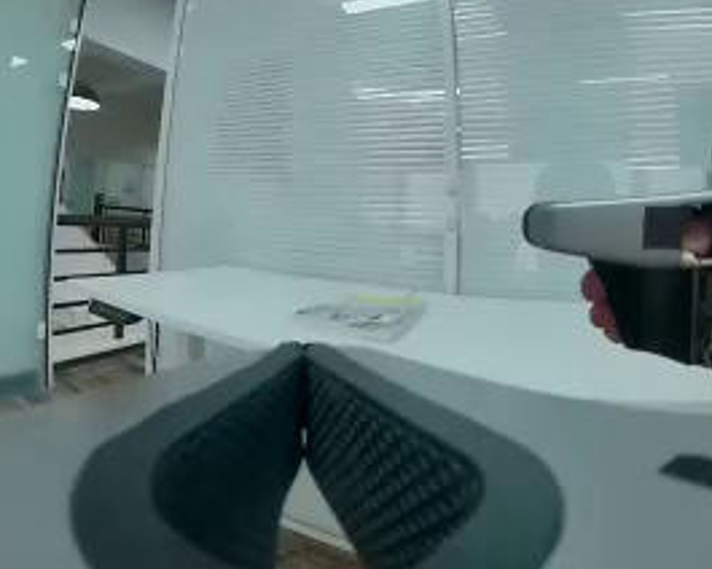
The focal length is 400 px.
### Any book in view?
yes

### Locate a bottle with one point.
I don't see the bottle anywhere in the frame.

